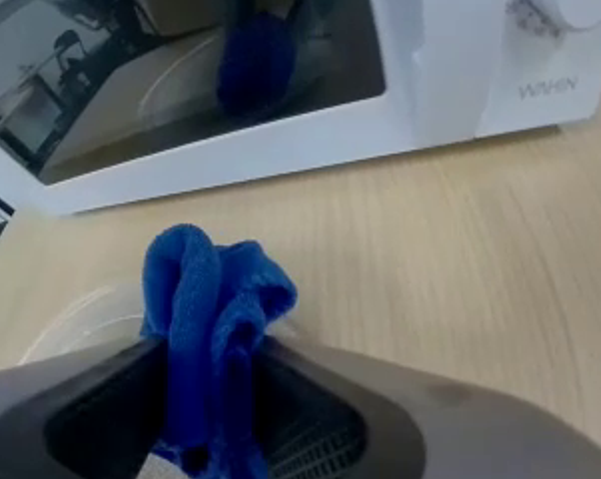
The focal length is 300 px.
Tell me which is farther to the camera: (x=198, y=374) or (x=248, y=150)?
(x=248, y=150)

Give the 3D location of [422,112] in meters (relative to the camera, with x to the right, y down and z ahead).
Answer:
(0.063, -0.060, 0.145)

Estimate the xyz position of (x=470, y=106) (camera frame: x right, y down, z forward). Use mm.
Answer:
(86, -61, 140)

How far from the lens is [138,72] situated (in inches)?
4.77

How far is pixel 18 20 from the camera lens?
82mm

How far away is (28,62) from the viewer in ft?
0.338

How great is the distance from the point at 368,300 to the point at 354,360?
57 millimetres

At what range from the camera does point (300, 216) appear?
183 millimetres

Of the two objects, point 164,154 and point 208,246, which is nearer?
point 208,246

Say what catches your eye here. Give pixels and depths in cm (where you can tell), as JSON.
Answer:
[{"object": "glass plate", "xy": [98, 326]}, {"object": "blue cloth", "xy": [212, 304], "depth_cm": 10.3}]

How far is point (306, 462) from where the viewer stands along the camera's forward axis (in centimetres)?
8.2

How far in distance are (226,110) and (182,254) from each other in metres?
0.083

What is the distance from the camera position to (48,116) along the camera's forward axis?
0.137 metres

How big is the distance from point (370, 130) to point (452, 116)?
0.138ft

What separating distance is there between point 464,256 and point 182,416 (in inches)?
5.44

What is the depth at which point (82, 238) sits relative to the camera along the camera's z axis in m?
0.229

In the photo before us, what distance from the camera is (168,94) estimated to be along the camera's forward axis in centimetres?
13.4

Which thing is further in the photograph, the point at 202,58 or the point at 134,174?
the point at 134,174
